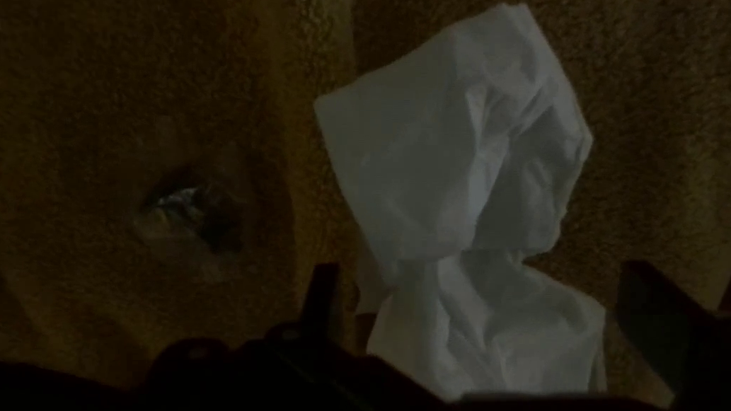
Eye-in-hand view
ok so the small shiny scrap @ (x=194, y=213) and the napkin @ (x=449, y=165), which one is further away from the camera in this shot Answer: That would be the small shiny scrap.
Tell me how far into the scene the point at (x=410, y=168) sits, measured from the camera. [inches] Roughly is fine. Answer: Depth: 5 in.
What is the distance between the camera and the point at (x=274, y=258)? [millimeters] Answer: I'd estimate 199 mm.
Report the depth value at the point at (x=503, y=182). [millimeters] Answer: Estimated at 165 mm.
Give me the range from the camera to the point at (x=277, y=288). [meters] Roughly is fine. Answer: That's 0.21 m.
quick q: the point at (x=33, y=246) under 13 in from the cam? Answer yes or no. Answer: yes
